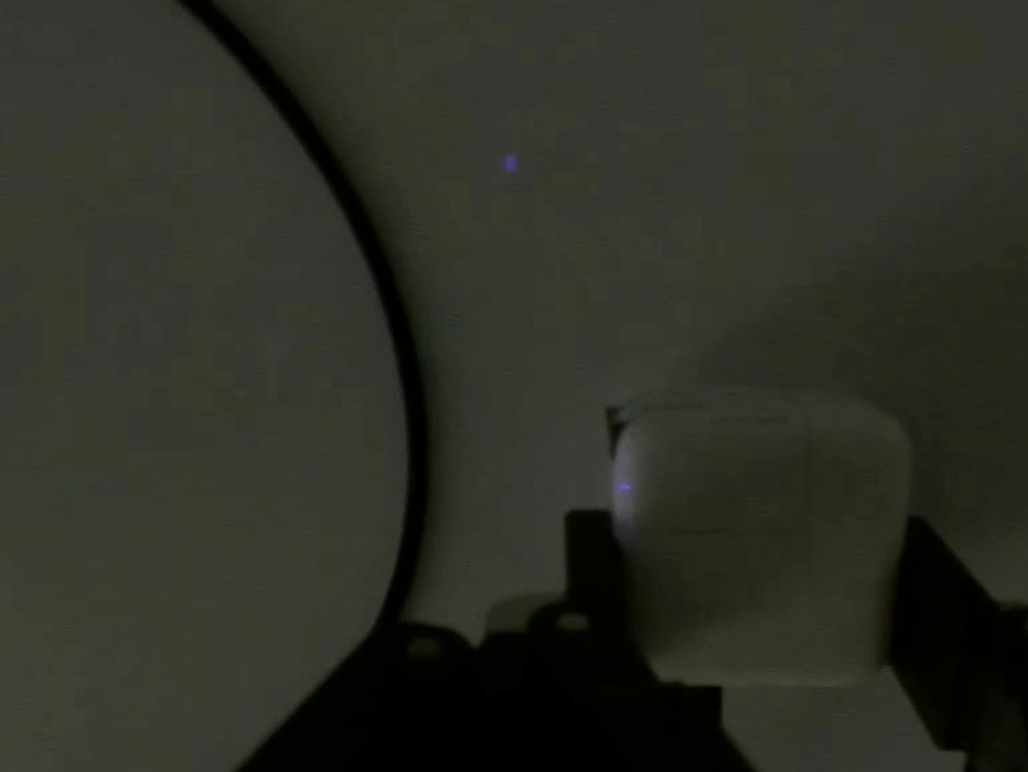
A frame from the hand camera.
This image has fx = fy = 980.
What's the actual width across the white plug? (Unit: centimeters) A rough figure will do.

4 cm.

